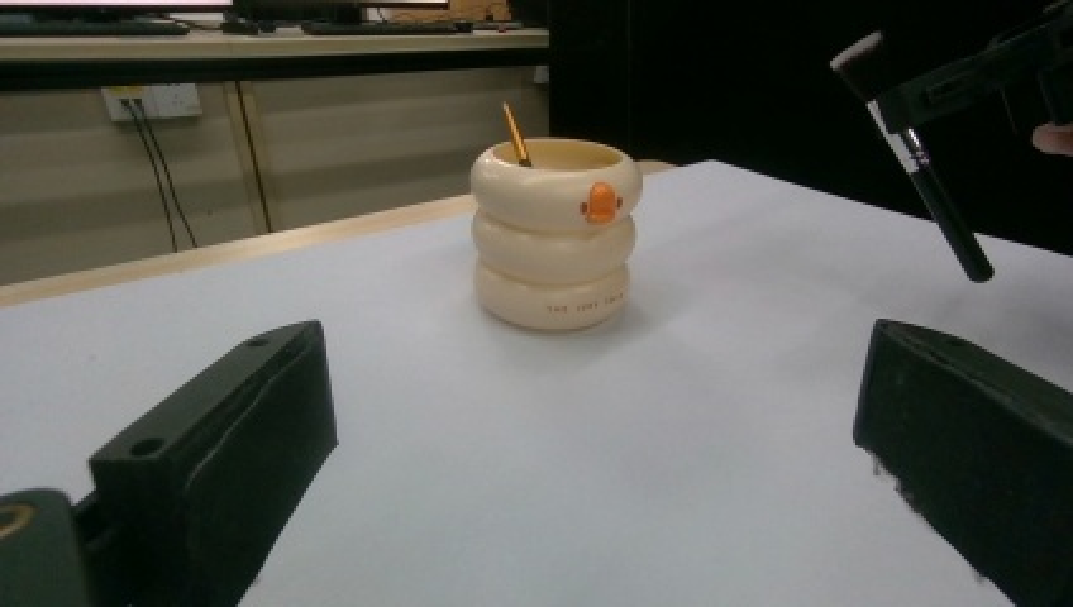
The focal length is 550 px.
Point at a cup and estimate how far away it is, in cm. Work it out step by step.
Position in the image: (552, 231)
Opposite edges: (471, 233), (633, 233)
Span in pixels = 633 - 471 = 162 px
Physical span ≈ 9.6 cm
Distance = focal length · physical span / span in pixels = 550 · 9.6 / 162 = 32.6 cm
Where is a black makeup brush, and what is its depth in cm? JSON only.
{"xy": [859, 64], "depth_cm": 29.3}
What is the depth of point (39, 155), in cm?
111.7
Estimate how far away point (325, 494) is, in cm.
22.3
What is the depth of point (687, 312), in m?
0.363
